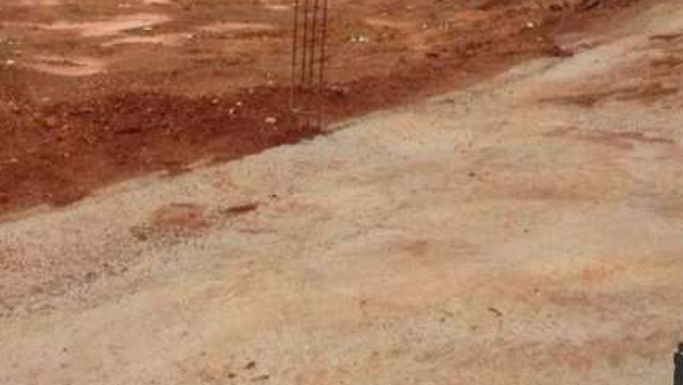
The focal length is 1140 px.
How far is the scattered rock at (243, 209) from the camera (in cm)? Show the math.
Edge pixels: (223, 212), (258, 204)
Actual size ≈ 18.7 cm
Apparent size = √((258 - 223)² + (212 - 204)²) = 36 px
Depth = focal length × actual size / apparent size = 1140 × 18.7 / 36 = 592.2 cm
